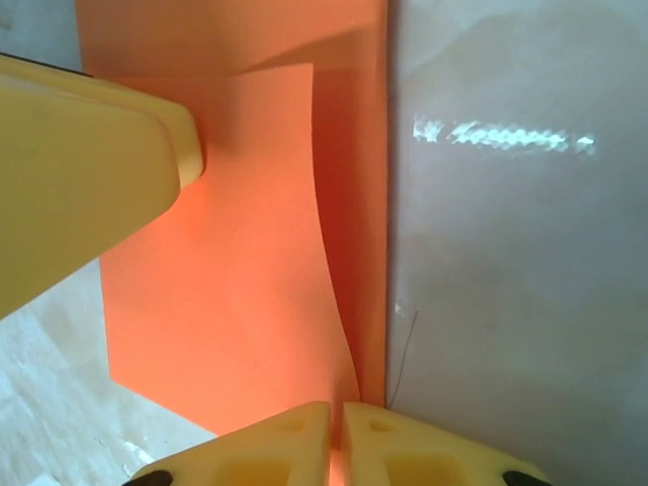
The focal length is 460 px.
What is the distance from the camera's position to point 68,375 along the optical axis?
17.1cm

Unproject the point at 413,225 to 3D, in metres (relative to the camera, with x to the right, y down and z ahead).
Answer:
(0.015, -0.003, 0.076)

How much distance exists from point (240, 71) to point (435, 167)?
0.145 feet

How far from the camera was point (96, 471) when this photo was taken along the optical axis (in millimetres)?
173

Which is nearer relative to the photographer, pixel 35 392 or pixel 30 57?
pixel 30 57

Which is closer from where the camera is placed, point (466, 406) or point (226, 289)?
point (466, 406)

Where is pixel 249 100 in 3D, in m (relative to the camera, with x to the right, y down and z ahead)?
(-0.014, -0.027, 0.087)

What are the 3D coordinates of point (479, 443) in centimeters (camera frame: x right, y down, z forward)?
(2.6, 3.4, 7.6)

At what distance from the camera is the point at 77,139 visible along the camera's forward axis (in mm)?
65

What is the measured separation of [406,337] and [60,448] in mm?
180

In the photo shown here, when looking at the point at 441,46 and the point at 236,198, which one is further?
the point at 236,198

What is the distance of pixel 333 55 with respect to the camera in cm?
7.7

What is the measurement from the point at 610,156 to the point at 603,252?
0.49 inches

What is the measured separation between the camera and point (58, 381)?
0.178m

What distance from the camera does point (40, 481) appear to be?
0.702ft

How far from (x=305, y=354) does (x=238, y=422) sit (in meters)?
0.034

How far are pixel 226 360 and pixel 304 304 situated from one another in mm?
32

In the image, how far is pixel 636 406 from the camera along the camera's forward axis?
6.0cm

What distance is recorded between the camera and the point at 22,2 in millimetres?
137

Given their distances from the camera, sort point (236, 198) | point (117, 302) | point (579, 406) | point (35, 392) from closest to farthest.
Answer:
point (579, 406) < point (236, 198) < point (117, 302) < point (35, 392)

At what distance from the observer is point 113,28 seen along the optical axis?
4.46 inches

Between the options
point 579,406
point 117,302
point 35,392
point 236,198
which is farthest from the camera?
point 35,392
